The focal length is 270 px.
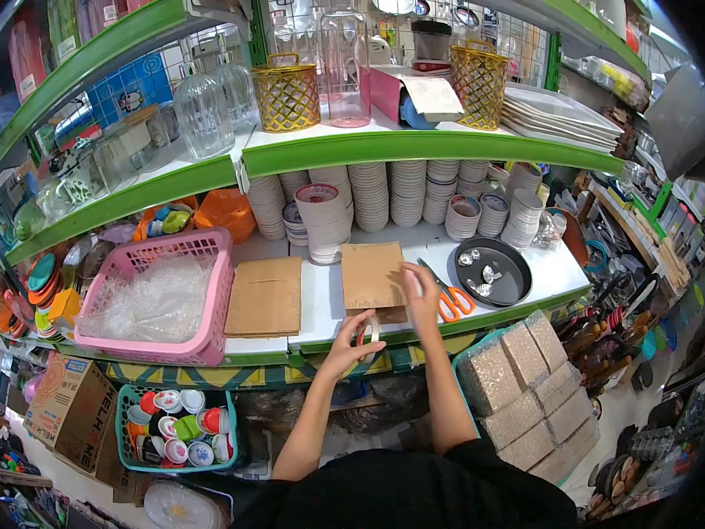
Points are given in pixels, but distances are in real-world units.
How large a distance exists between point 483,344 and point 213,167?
59.1cm

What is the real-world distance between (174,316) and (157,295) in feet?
0.402

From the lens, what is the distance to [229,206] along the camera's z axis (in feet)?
2.313

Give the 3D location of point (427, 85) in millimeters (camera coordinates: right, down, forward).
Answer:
(110, -248, 306)

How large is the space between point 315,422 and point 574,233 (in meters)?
1.306

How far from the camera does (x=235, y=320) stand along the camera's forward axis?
51.6cm

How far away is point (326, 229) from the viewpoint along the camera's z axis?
59.5cm

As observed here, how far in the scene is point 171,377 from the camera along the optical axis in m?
0.669

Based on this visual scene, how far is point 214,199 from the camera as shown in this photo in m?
0.683

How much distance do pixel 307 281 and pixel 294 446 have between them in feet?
1.232

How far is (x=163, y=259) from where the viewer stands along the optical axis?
583 millimetres

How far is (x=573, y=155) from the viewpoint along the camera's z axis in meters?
0.358

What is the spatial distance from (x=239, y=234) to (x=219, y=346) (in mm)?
298

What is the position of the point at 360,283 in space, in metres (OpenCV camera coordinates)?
(0.016, 0.038, 0.528)

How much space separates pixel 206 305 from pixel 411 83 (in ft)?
1.577

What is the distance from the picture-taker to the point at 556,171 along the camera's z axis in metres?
2.103

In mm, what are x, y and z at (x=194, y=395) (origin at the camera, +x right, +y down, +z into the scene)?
(-510, 437, 702)

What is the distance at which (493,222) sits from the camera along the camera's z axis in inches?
26.01
